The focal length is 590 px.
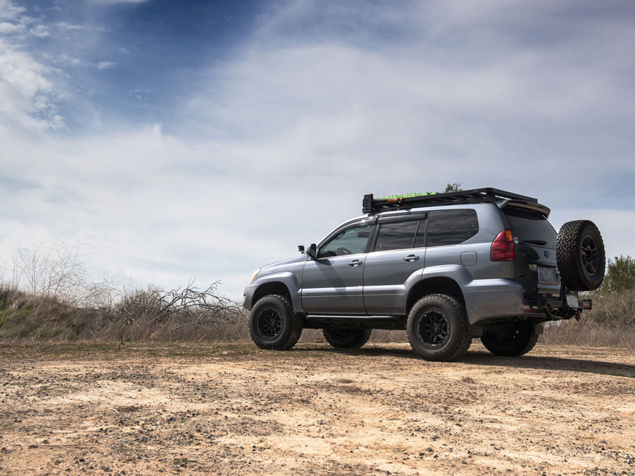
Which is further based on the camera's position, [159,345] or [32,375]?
[159,345]

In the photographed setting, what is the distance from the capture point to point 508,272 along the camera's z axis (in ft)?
23.0

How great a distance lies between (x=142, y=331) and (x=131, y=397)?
25.1ft

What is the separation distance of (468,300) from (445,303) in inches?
11.7

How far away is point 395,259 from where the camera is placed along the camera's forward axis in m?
8.10

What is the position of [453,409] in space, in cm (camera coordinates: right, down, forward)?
(108, 136, 462)

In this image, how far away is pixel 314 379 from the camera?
5.95 metres

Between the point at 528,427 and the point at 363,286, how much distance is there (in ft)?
14.5

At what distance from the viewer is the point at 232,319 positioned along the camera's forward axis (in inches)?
524

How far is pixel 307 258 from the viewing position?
9.40m

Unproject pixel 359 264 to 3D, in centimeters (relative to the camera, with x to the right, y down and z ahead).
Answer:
(61, 39, 855)

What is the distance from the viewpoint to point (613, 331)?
1488 centimetres

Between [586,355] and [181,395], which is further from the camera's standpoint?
[586,355]

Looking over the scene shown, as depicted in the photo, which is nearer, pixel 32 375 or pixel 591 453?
pixel 591 453

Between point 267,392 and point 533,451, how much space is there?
2.42 m

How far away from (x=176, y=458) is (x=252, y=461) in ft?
1.40

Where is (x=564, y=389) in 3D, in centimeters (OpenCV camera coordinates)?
(239, 147, 563)

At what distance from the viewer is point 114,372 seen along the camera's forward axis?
6.32 meters

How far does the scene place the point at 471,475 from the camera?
10.1 ft

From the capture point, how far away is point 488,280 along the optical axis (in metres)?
7.13

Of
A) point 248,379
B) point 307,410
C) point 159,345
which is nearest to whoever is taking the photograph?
point 307,410

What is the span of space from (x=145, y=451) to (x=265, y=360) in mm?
4324

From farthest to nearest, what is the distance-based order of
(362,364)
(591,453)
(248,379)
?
(362,364), (248,379), (591,453)
